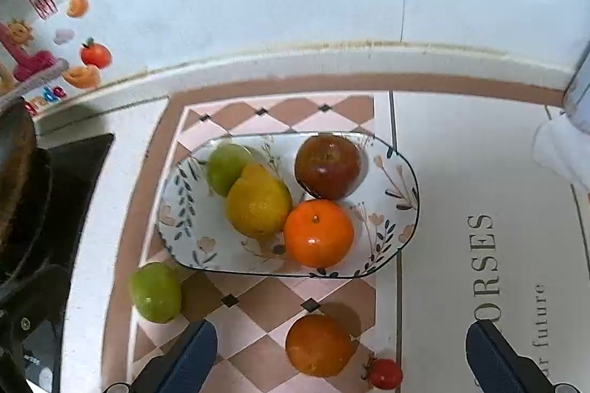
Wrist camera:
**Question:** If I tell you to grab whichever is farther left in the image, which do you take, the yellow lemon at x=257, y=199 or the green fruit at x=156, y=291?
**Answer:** the green fruit

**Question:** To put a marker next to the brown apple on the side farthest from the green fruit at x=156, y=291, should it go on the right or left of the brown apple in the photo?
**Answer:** right

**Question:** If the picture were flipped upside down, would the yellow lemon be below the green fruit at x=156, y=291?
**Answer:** yes

